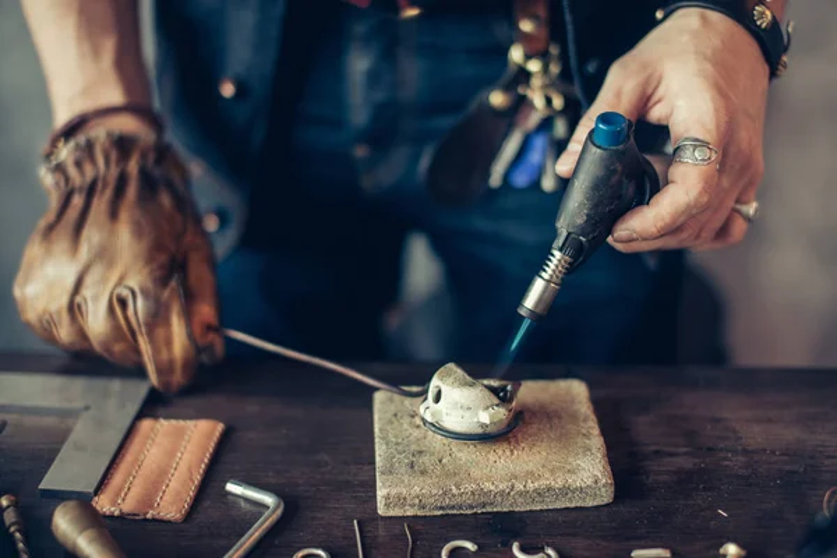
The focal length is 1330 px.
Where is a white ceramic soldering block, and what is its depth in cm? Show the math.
Position in the image: (500, 463)
Edge pixels: (377, 466), (606, 449)
Size in the image = sqrt((606 - 377)^2 + (466 - 449)^2) = 230 px
Physical size ≈ 12.0 cm
Depth = focal length * physical size / size in the image = 1330 * 12.0 / 230 = 69.4 cm
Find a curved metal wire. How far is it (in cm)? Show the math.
Position in the image: (322, 364)
Edge pixels: (223, 331), (421, 396)
Size in the image = sqrt((421 - 223)^2 + (396 - 331)^2) = 208 px
Physical size ≈ 12.3 cm
Depth = focal length * physical size / size in the image = 1330 * 12.3 / 208 = 78.6 cm
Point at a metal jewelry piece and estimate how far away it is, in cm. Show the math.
Position in the image: (469, 406)
Edge pixels: (424, 401), (519, 412)
Size in the image = sqrt((519 - 424)^2 + (412 - 401)^2) = 96 px
Physical size ≈ 5.1 cm
Depth = focal length * physical size / size in the image = 1330 * 5.1 / 96 = 70.7 cm
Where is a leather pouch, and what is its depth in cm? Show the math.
Position in the image: (159, 469)
Edge pixels: (108, 515), (214, 420)
Size in the image = sqrt((214 - 108)^2 + (515 - 420)^2) = 142 px
Physical size ≈ 7.7 cm
Depth = focal length * physical size / size in the image = 1330 * 7.7 / 142 = 72.1 cm
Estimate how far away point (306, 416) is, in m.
0.76
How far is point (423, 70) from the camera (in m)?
0.87
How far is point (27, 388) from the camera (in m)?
0.78
